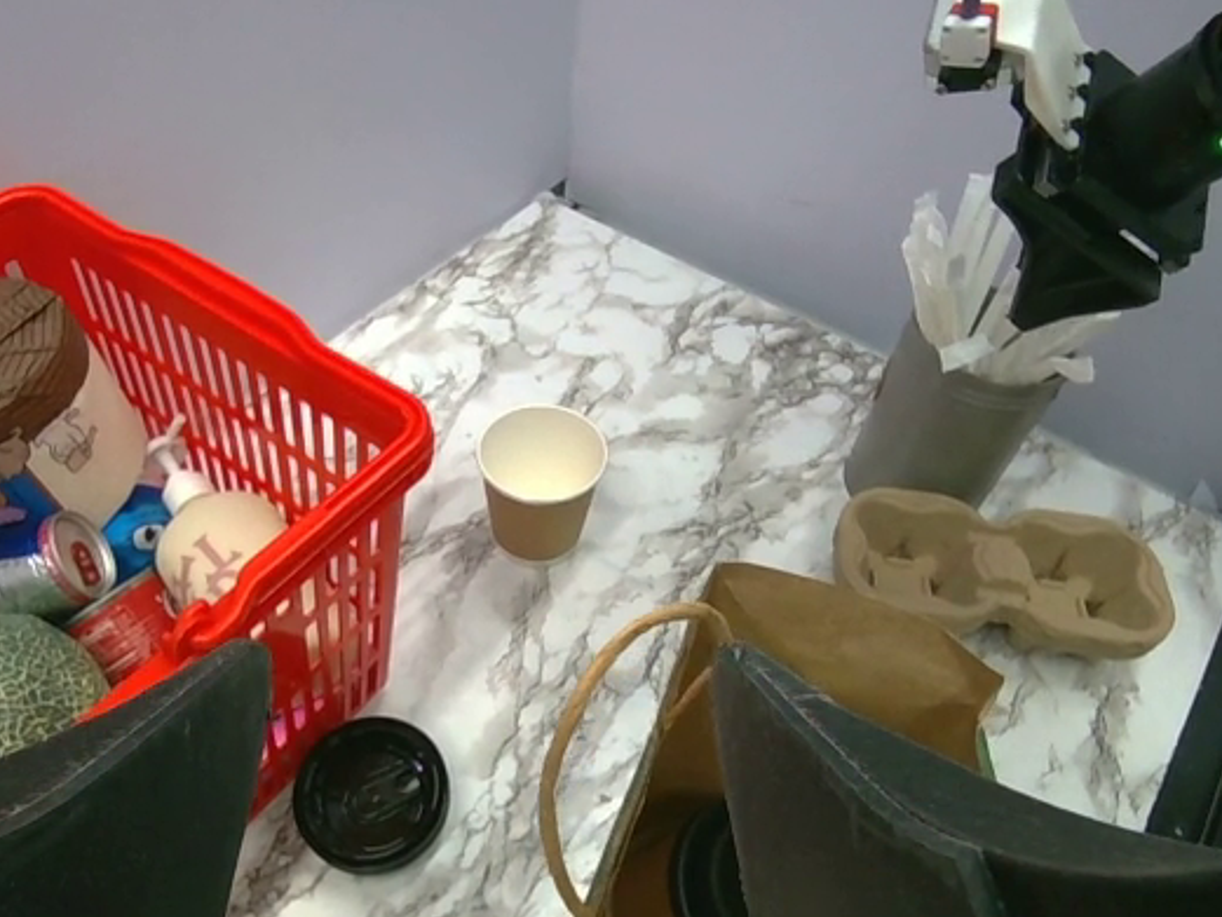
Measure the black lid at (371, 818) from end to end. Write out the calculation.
Physical size ≈ 9.0 cm
Opposite edges: (371, 718), (371, 873)
Size in the image = 873 − 718 = 155 px
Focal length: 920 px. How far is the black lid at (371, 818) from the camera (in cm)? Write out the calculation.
Distance = focal length × physical size / size in the image = 920 × 9.0 / 155 = 53.4 cm
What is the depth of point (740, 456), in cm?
74.4
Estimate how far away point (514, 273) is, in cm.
87.7
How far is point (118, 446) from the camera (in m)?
0.526
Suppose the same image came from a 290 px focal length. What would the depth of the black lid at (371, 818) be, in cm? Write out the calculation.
Distance = focal length × physical size / size in the image = 290 × 9.0 / 155 = 16.8 cm
